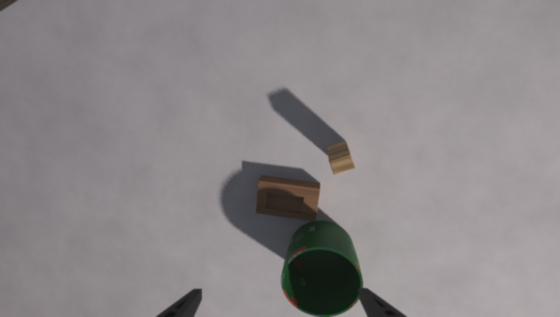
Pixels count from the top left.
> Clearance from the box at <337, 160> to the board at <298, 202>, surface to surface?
29mm
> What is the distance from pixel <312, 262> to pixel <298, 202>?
79mm
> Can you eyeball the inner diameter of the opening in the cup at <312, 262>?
75mm
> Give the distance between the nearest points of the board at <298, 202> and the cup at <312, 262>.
6mm
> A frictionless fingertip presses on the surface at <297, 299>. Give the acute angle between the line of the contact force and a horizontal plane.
1 degree
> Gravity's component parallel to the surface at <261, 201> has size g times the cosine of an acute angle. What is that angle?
90 degrees
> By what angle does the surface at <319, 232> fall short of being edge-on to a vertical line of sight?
3 degrees
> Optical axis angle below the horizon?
73 degrees
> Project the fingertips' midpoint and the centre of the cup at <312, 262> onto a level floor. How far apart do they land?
93mm
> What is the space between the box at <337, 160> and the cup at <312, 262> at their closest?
69mm
